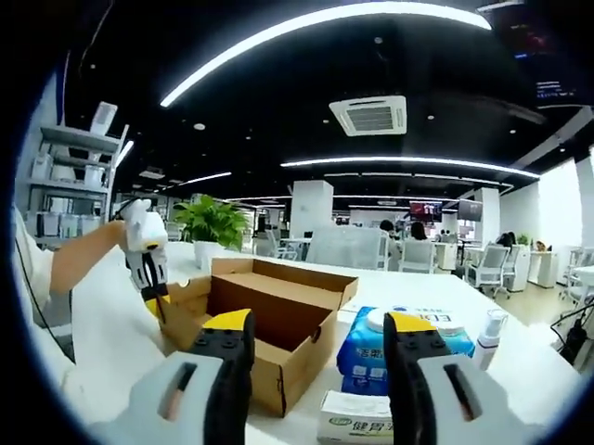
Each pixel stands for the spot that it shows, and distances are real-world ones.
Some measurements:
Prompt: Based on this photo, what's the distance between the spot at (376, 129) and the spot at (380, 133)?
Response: They're about 15.9 centimeters apart.

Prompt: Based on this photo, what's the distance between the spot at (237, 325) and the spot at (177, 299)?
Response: They're about 32.1 centimeters apart.

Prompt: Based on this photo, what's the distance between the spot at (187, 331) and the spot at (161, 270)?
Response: They're about 12.9 centimeters apart.

